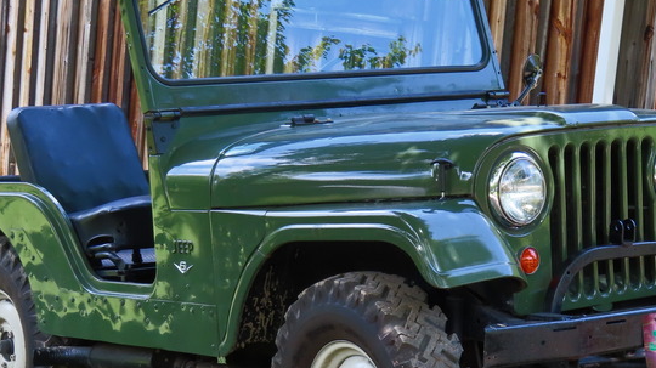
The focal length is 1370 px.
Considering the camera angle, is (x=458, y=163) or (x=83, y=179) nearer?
(x=458, y=163)

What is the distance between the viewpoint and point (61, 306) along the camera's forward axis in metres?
5.31

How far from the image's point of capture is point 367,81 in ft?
17.4

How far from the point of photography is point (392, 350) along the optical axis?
3.91 m

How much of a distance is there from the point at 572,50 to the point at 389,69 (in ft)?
9.89

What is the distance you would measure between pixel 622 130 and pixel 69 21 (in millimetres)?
5637

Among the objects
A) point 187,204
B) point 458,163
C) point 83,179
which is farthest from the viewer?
point 83,179

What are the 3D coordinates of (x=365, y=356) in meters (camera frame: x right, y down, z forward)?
(0.11, 0.52, 4.12)

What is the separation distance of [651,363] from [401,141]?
100cm

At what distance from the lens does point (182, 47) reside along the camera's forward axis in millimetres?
5150

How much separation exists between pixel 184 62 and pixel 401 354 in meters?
1.73

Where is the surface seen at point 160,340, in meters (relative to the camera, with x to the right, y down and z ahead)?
(-0.59, 0.56, 4.88)

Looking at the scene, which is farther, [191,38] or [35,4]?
[35,4]

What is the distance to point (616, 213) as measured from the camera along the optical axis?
170 inches

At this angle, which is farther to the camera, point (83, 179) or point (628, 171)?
point (83, 179)

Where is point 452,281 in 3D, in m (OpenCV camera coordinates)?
(0.34, 0.27, 3.73)

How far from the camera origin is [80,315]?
206 inches

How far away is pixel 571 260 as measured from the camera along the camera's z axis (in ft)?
13.5

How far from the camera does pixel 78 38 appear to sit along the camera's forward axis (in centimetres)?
911

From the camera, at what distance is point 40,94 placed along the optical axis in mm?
9422

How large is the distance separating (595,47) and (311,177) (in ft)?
14.0

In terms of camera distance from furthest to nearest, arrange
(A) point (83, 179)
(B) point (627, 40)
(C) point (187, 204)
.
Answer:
1. (B) point (627, 40)
2. (A) point (83, 179)
3. (C) point (187, 204)

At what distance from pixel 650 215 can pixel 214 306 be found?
4.81 feet
